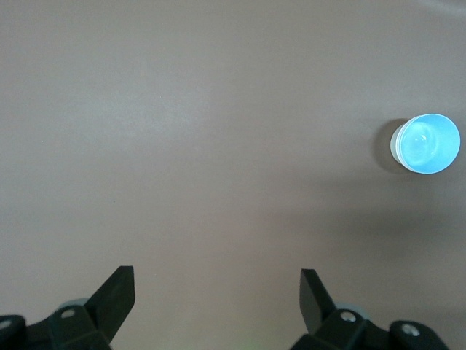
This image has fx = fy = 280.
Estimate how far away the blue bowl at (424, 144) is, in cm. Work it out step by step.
Physical size ≈ 12.3 cm
Edge pixels: (404, 165), (450, 120)
Size in the image = sqrt((450 - 404)^2 + (165 - 120)^2) = 64 px
Depth = focal length * physical size / size in the image = 280 * 12.3 / 64 = 53.8 cm
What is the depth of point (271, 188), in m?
0.631
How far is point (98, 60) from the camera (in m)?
0.605
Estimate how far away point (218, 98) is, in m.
0.611
